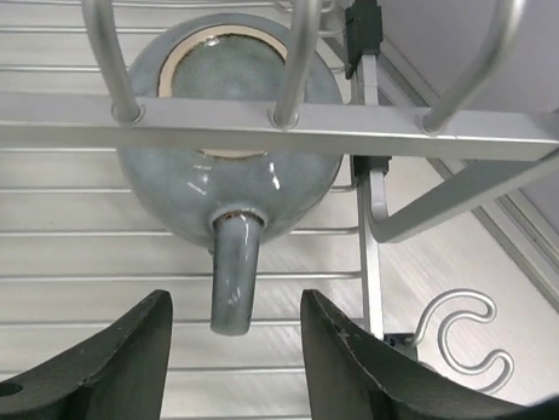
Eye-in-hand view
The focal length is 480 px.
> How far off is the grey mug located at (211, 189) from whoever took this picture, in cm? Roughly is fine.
Approximately 17 cm
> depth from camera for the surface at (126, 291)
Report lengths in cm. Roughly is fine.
Approximately 27 cm
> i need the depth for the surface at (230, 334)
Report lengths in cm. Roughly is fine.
Approximately 18 cm
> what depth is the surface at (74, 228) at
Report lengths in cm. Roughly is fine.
Approximately 27 cm
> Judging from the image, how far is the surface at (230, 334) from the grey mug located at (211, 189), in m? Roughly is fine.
Approximately 0.06 m
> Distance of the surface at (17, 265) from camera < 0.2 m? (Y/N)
N
